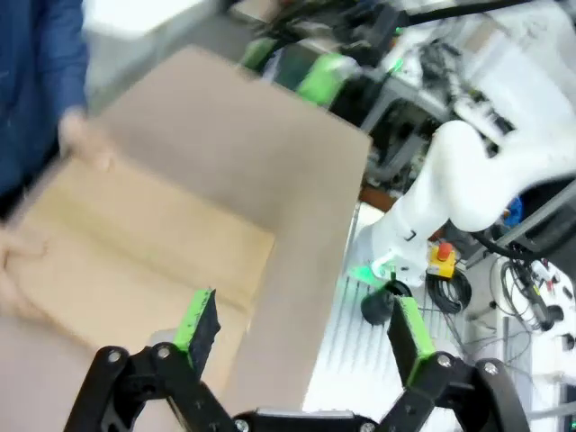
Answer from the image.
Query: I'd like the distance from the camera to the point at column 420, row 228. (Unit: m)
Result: The z-distance from the camera to the point at column 420, row 228 is 0.681 m.
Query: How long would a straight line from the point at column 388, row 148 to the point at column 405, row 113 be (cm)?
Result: The segment joining the point at column 388, row 148 and the point at column 405, row 113 has a length of 26.7 cm.
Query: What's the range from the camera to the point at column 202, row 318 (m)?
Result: Looking through the camera, the point at column 202, row 318 is about 0.122 m away.
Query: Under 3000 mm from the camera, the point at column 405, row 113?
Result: Yes
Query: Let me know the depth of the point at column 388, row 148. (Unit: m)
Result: Looking through the camera, the point at column 388, row 148 is about 2.105 m away.
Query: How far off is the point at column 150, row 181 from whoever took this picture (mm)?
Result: Along the camera's viewing axis, the point at column 150, row 181 is 456 mm out.
